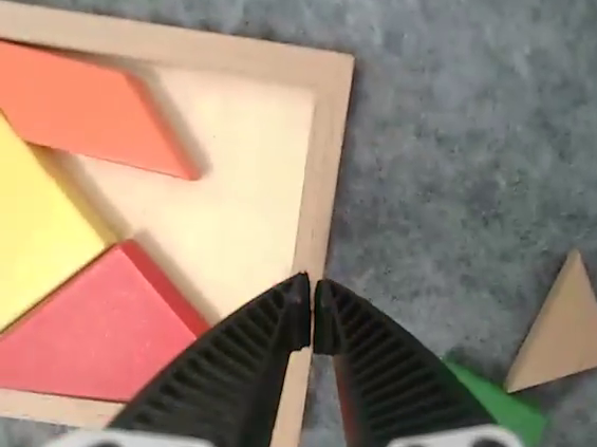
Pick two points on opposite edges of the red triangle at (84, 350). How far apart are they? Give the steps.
Physical size ~ 5.3 cm
Edge pixels: (35, 391), (168, 282)
Size in the image = sqrt((168 - 35)**2 + (391 - 282)**2) = 172 px
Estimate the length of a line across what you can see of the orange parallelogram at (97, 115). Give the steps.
Physical size ~ 2.5 cm
Edge pixels: (89, 155), (109, 66)
Size in the image = sqrt((109 - 89)**2 + (155 - 66)**2) = 91 px
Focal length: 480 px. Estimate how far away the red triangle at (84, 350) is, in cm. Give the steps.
Depth = focal length * physical size / size in the image = 480 * 5.3 / 172 = 14.8 cm
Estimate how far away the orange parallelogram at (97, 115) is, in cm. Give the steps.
Depth = focal length * physical size / size in the image = 480 * 2.5 / 91 = 13.2 cm
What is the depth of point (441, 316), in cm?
15.3
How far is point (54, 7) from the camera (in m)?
0.142
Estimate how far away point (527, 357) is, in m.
0.149
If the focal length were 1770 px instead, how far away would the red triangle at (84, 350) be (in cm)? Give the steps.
Depth = focal length * physical size / size in the image = 1770 * 5.3 / 172 = 54.5 cm
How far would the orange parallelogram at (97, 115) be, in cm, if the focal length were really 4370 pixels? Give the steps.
Depth = focal length * physical size / size in the image = 4370 * 2.5 / 91 = 120.1 cm
